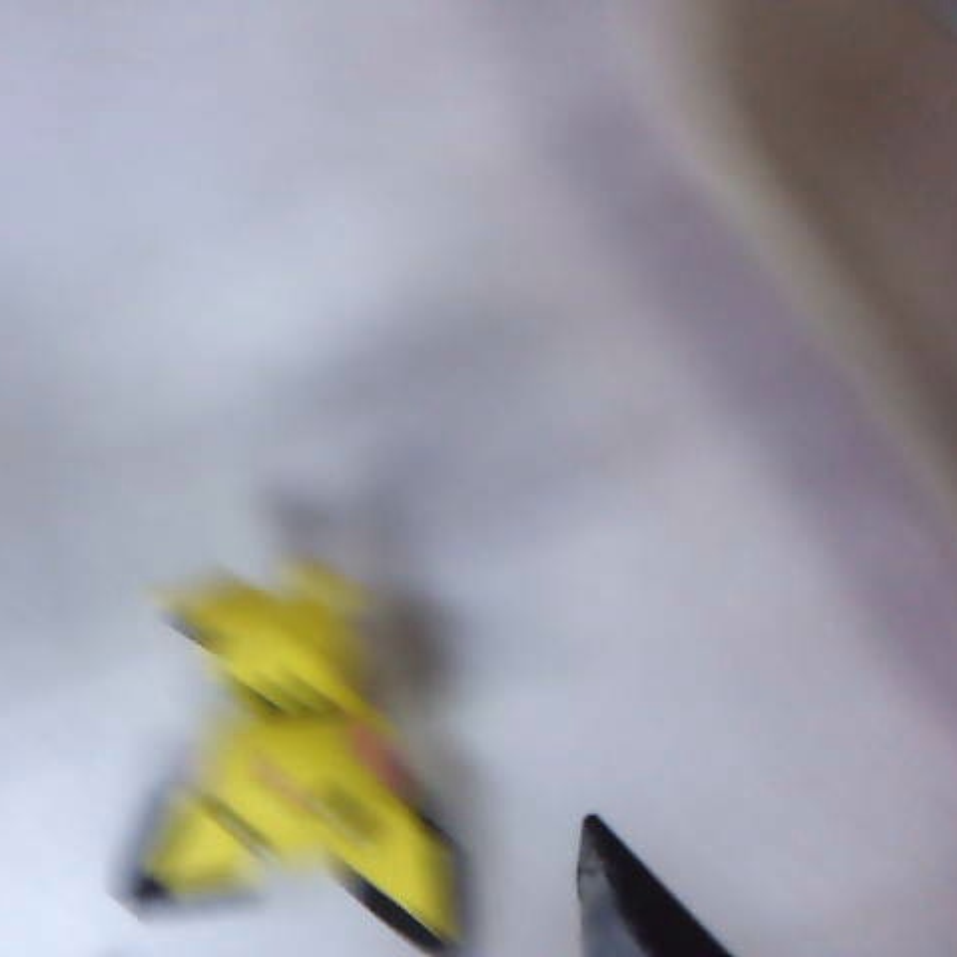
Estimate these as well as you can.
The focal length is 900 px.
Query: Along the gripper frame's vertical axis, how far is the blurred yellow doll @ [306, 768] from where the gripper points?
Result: 3.8 centimeters down
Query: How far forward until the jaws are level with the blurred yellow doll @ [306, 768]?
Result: 4.1 centimeters
